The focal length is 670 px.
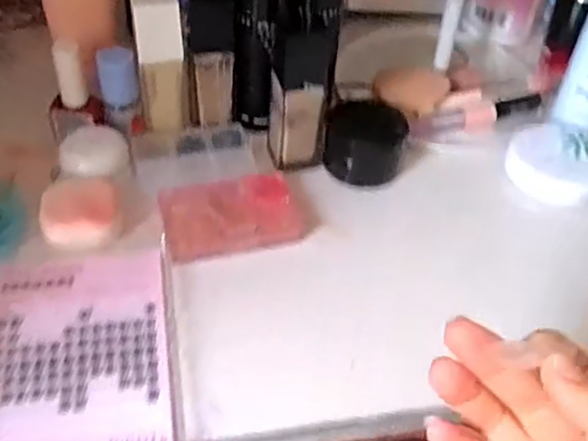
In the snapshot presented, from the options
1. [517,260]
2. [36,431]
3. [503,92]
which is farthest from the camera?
[503,92]

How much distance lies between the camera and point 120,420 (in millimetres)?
339

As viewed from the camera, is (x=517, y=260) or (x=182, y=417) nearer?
(x=182, y=417)

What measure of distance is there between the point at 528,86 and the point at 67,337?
40.0 centimetres

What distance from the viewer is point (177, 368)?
1.193 ft

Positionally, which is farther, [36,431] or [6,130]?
[6,130]

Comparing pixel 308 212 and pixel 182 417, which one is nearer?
pixel 182 417

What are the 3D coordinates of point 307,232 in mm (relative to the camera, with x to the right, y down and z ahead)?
(9, 8, 442)

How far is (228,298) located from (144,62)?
16.9 cm

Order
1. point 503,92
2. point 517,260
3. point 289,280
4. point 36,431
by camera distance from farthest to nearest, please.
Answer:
point 503,92 → point 517,260 → point 289,280 → point 36,431

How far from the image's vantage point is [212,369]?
365 mm

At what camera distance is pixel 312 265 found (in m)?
0.42

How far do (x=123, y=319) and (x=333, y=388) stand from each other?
126 millimetres

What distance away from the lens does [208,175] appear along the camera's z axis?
0.46 metres

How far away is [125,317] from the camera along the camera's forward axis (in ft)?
1.26

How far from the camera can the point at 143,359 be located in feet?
1.20

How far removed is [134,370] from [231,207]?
128mm

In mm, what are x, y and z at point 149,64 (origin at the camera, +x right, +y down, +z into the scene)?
(-95, -103, 449)

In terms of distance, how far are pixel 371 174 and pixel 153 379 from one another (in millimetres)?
217

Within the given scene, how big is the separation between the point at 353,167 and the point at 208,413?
215 mm

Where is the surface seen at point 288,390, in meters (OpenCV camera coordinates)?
(-0.003, 0.092, 0.361)

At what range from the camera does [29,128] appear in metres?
0.49

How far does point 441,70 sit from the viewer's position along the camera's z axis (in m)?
0.56
